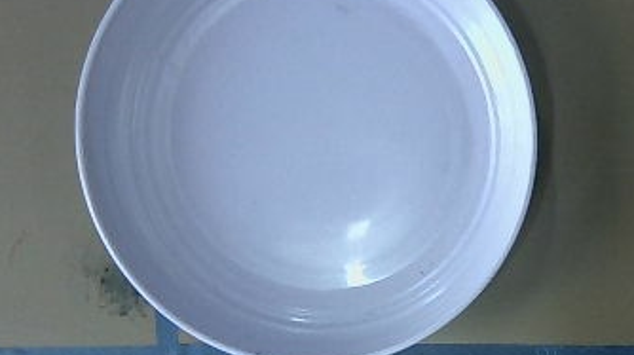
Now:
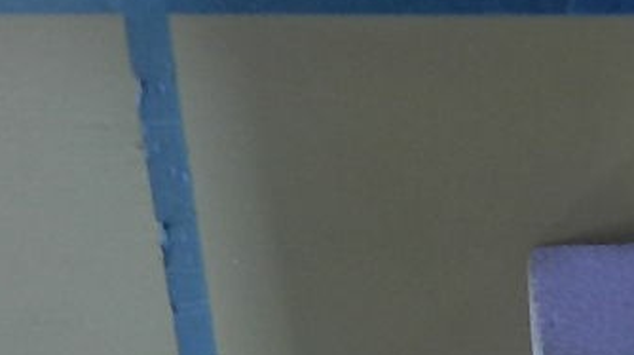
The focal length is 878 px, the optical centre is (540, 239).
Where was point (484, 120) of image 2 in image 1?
out of view
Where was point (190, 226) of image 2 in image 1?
out of view
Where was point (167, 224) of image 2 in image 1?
out of view
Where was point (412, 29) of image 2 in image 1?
out of view
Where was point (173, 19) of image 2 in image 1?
out of view
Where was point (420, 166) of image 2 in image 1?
out of view
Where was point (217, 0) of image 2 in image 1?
out of view
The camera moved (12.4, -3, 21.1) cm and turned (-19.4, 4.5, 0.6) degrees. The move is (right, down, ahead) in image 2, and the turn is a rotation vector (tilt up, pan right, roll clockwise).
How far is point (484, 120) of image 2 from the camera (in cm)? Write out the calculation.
In image 1: out of view, so can't triangulate
Depth by eye: about 21.7 cm
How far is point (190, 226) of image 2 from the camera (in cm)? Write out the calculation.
In image 1: out of view, so can't triangulate
Depth by eye: about 22.4 cm
